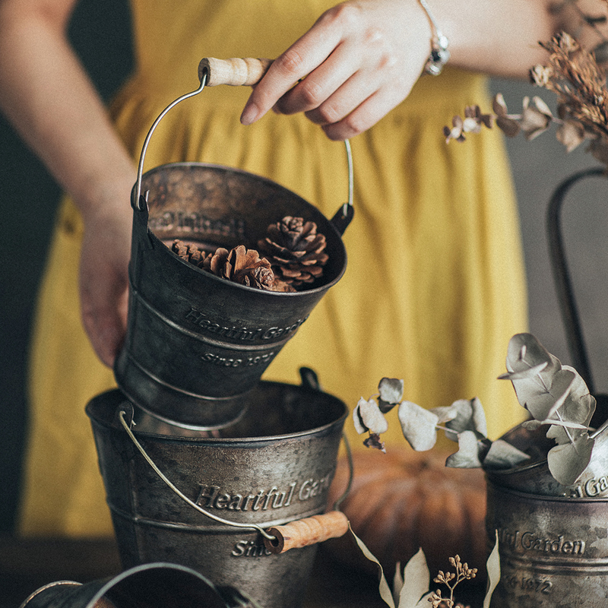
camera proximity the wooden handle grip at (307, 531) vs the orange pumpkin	the wooden handle grip
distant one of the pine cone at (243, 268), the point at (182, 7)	the point at (182, 7)
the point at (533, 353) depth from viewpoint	0.690 m
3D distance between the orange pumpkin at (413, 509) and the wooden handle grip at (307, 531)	0.163 m
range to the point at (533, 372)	0.669 m
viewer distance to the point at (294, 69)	0.742 m
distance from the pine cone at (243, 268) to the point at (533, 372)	0.221 m
